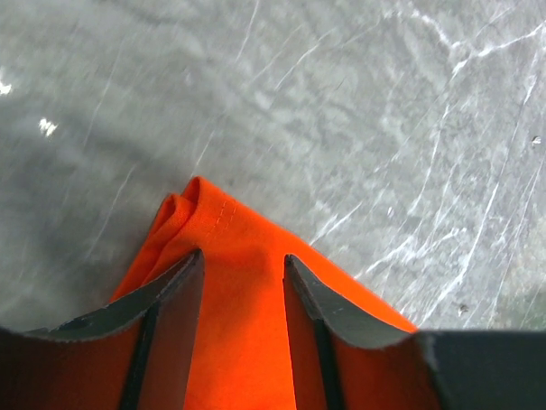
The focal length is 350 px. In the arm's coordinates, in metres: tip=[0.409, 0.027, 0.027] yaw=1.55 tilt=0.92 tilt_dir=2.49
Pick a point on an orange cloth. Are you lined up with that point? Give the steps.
Orange cloth: at (240, 390)
Where the gripper would land if lowered straight down: (226, 254)
Gap right in the picture ≈ 0.011 m
Gap up in the picture ≈ -0.076 m
Picture right, in the arm's axes = (cos(yaw), sin(yaw)) = (cos(1.55), sin(1.55)) = (0.021, 1.000)
Picture up, in the arm's axes = (-sin(yaw), cos(yaw)) = (-1.000, 0.021)
Move = gap right × picture right + gap up × picture up = 0.011 × (0.021, 1.000) + (-0.076) × (-1.000, 0.021) = (0.076, 0.009) m
Goal = tip + move = (0.409, 0.027) + (0.076, 0.009) = (0.485, 0.036) m
Distance to move = √(0.076² + 0.009²) = 0.077 m
Lined up (within 0.02 m)? 0.077 ≥ 0.02, so no
